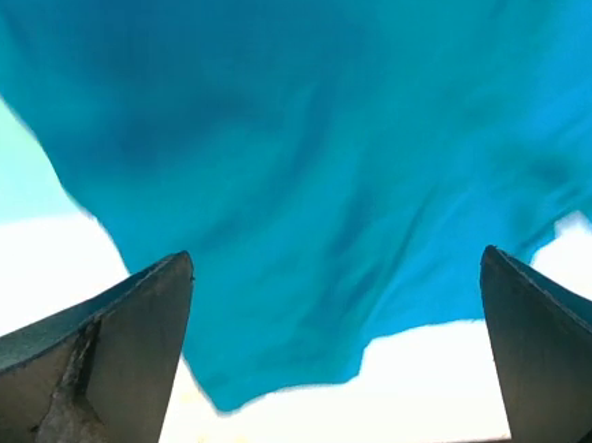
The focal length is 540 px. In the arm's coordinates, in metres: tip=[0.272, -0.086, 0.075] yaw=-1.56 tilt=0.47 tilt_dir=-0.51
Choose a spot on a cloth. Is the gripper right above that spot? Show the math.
Cloth: pixel (321, 79)
Spot straight below the gripper: (299, 182)
Gap right in the picture: about 0.009 m
Gap up in the picture: about 0.038 m
Picture right, in the arm's axes = (cos(yaw), sin(yaw)) = (cos(-1.56), sin(-1.56)) = (0.011, -1.000)
Picture up, in the arm's axes = (-sin(yaw), cos(yaw)) = (1.000, 0.011)
Move = gap right * picture right + gap up * picture up = 0.009 * (0.011, -1.000) + 0.038 * (1.000, 0.011) = (0.038, -0.009) m
New position = tip + move = (0.272, -0.086) + (0.038, -0.009) = (0.310, -0.095) m
Length of the move = sqrt(0.038^2 + (-0.009)^2) = 0.039 m
Lined up (within 0.02 m)? 0.039 >= 0.02, so no
